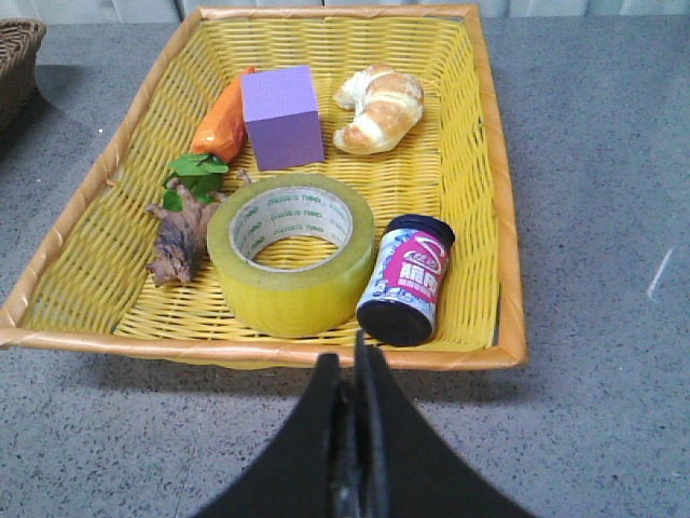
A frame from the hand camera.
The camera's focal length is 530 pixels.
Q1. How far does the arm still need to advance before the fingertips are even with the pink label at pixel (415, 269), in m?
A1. 0.203 meters.

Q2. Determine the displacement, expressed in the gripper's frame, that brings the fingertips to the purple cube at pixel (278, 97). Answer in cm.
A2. 5.8 centimeters to the left; 3.2 centimeters up; 35.6 centimeters forward.

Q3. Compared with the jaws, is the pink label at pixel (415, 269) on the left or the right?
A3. Right.

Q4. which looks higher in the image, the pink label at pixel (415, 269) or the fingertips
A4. The pink label at pixel (415, 269).

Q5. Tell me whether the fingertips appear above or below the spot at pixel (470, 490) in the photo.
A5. Above.

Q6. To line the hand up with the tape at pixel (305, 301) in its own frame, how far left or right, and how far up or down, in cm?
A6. 2.7 centimeters to the left; 7.4 centimeters down.

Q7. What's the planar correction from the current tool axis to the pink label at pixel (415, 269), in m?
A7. 0.041 meters to the right; 0.057 meters down.

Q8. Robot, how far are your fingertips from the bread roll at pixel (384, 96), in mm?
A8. 376 millimeters.

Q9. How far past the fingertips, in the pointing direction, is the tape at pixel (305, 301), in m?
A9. 0.192 meters.

